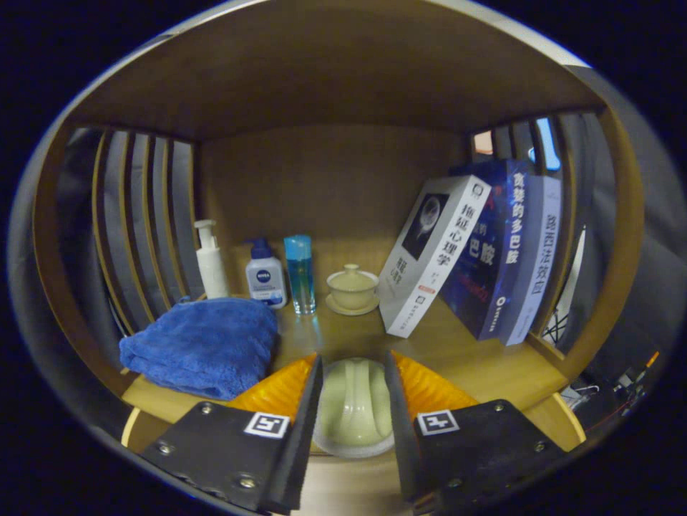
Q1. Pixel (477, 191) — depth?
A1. about 238 millimeters

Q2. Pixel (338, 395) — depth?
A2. about 152 millimeters

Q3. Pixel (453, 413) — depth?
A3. about 58 millimeters

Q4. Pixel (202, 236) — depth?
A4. about 343 millimeters

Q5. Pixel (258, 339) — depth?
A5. about 237 millimeters

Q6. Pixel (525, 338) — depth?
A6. about 240 millimeters

